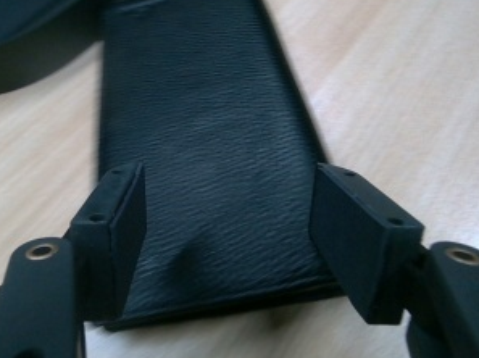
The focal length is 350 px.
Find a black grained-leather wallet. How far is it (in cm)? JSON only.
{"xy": [205, 116], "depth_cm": 15.5}
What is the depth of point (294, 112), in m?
0.148
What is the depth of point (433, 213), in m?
0.125
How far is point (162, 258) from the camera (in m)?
0.126
